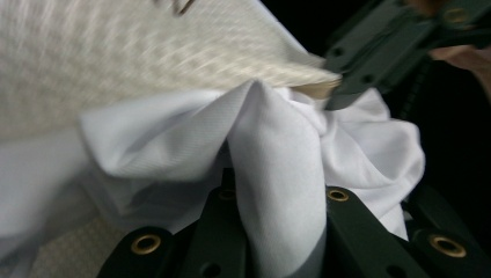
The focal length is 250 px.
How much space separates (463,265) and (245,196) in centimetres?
4.8

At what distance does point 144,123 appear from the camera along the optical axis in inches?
3.49

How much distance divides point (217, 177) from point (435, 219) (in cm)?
40.8

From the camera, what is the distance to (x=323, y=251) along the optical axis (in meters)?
0.062

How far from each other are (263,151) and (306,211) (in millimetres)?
18

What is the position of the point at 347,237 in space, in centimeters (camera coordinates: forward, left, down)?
(5.6, -2.3, 2.2)

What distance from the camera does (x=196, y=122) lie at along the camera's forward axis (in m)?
0.079

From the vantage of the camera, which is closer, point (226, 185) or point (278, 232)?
point (278, 232)

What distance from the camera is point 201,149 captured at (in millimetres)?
80

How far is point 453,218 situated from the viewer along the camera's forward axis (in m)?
0.382

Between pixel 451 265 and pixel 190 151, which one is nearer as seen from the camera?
pixel 451 265

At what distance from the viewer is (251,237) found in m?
0.061

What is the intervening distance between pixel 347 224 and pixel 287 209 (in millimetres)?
15

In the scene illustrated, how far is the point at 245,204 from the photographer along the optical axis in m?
0.065

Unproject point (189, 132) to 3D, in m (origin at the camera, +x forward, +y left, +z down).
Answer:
(0.079, 0.018, -0.002)

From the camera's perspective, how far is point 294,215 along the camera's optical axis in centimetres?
6.0

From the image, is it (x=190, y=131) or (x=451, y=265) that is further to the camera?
(x=190, y=131)

